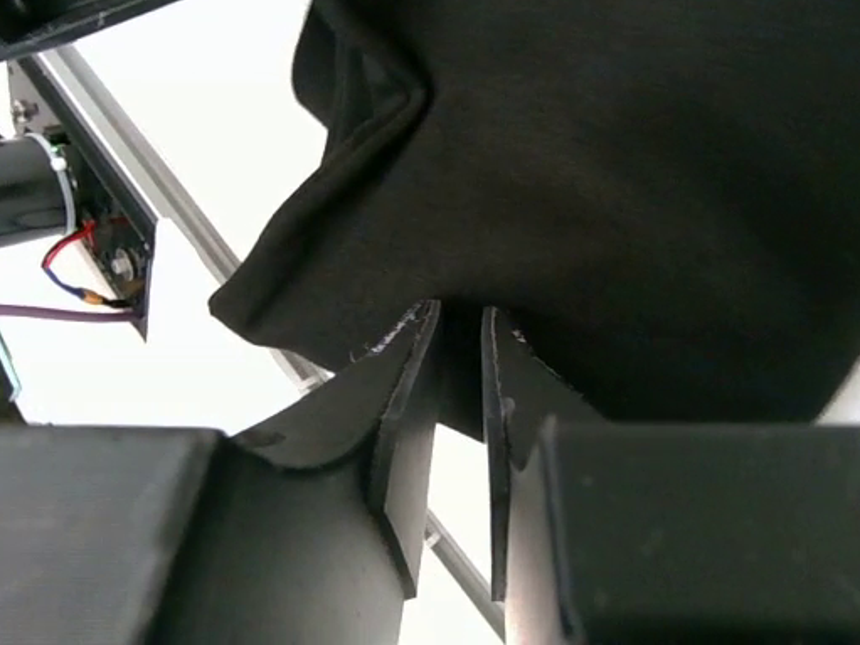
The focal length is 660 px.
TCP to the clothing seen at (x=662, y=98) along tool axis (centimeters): 3.1
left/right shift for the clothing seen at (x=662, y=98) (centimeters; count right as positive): +4.3
